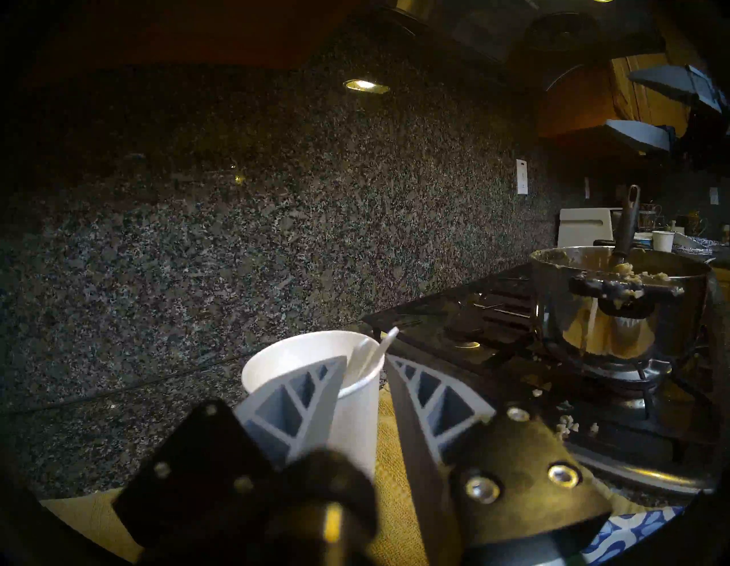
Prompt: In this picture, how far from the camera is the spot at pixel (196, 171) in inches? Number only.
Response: 14.2

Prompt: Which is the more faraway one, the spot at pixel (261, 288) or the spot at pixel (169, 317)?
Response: spot at pixel (261, 288)

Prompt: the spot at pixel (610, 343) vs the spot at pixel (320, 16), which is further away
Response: spot at pixel (320, 16)

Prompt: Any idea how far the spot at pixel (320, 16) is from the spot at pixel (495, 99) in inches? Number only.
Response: 25.9

